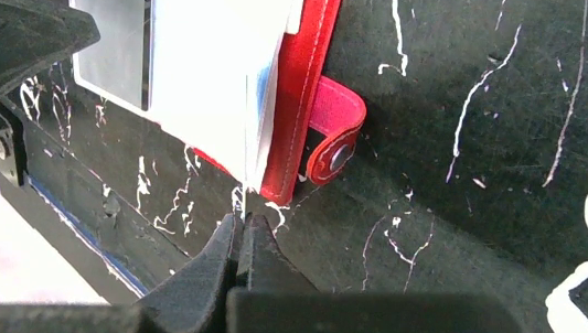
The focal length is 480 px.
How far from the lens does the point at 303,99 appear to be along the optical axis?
18.2cm

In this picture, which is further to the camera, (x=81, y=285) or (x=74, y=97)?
(x=81, y=285)

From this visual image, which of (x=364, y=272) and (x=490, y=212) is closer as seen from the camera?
(x=490, y=212)

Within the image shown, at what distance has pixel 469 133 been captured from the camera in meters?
0.155

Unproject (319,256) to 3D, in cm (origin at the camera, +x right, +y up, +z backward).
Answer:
(1.1, -4.0, -21.6)

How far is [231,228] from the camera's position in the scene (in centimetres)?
12.4

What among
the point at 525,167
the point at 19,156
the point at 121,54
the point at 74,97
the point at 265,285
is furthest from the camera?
the point at 19,156

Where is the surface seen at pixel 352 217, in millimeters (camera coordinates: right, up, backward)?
(23, -21, -196)

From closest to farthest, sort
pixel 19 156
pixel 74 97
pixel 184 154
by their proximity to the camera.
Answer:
1. pixel 184 154
2. pixel 74 97
3. pixel 19 156

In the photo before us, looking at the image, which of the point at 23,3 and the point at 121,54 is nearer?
the point at 23,3

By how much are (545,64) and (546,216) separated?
4.7 cm

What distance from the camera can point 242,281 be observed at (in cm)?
8.9

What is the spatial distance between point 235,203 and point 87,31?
104 millimetres

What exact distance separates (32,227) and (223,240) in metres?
0.394

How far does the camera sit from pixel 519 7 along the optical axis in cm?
13.5

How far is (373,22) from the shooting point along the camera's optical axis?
0.162 metres

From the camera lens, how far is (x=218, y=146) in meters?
0.212

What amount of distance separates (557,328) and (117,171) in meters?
0.248

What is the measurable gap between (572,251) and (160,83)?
0.176m

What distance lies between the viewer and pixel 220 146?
0.693 ft

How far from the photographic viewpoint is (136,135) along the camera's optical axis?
0.894ft

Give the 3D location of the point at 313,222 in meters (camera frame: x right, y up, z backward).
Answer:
(0.008, -0.024, -0.210)

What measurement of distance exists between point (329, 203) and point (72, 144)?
0.701ft
